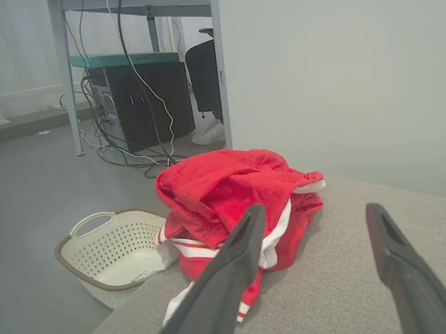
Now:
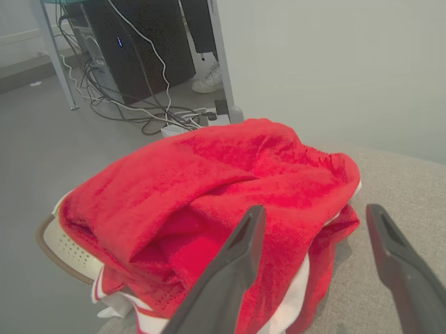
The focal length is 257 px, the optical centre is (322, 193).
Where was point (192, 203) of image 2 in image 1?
[231, 176]
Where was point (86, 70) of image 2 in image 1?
[98, 122]
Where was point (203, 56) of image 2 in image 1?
[203, 114]
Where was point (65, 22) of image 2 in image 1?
[86, 81]
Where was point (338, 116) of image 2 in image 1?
[319, 159]
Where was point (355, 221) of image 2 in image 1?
[320, 204]
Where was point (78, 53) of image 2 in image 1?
[94, 106]
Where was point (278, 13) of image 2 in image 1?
[272, 84]
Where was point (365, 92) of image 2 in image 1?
[339, 140]
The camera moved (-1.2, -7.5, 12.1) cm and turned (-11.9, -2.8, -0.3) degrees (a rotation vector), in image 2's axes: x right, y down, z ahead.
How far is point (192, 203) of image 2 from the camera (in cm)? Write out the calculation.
In image 1: (231, 176)
Lens distortion: small
With the camera's turn undone = (231, 176) rotated by (11.9, 2.8, 0.3) degrees = (242, 121)
Parallax in y = 121 − 203 = -82 px
Pixels from centre = 121 − 193 = -72 px
Depth = (focal length × move down − pixels from centre × move ahead) / parallax = (257 × (-7.5) − (-72) × 12.1) / (-82) = (-1927.5 − (-871.2)) / (-82) = -1056.3 / (-82) = 12.9 cm
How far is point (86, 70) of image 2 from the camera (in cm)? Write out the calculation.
In image 1: (98, 122)
Lens distortion: too large to triangulate
Depth by eye ≈ 117.3 cm
